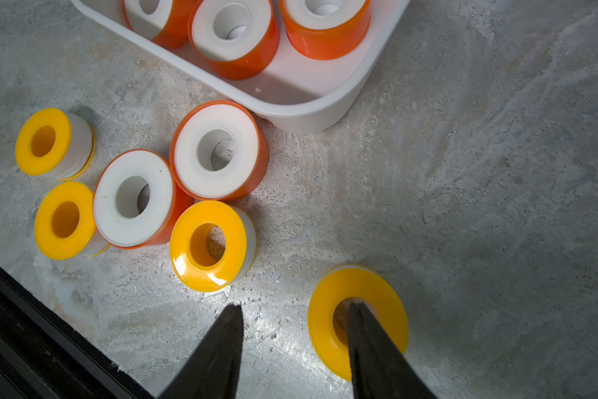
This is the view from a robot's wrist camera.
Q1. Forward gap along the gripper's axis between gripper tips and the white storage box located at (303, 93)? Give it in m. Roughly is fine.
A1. Roughly 0.14 meters.

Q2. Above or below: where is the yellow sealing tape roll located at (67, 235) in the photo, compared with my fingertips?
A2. Above.

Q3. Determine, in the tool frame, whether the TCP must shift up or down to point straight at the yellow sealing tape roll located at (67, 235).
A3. Down.

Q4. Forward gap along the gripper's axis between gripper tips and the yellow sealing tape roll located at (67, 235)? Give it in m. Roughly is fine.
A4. Roughly 0.10 meters.

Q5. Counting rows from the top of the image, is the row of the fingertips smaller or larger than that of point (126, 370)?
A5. Smaller.

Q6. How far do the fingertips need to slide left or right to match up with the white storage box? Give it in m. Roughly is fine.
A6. Right by 0.01 meters.

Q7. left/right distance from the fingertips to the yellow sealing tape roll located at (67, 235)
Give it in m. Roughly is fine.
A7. Left by 0.18 meters.

